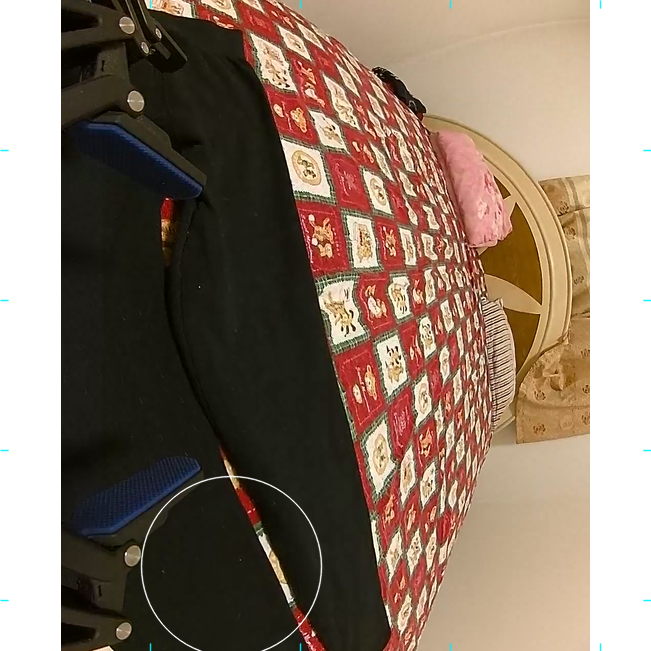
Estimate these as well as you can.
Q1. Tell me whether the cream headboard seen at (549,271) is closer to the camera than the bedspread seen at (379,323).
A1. No

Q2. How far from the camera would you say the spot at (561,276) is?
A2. 1.370 metres

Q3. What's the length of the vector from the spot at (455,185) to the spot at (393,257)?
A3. 1.042 metres

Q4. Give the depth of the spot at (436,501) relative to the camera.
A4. 0.570 metres

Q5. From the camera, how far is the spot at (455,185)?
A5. 1.269 metres

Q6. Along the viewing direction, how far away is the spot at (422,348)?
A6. 0.568 metres

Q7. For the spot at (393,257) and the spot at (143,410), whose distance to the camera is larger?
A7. The spot at (393,257)

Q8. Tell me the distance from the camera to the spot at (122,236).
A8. 0.154 metres

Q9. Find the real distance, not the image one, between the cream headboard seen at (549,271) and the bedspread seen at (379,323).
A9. 1.545 metres

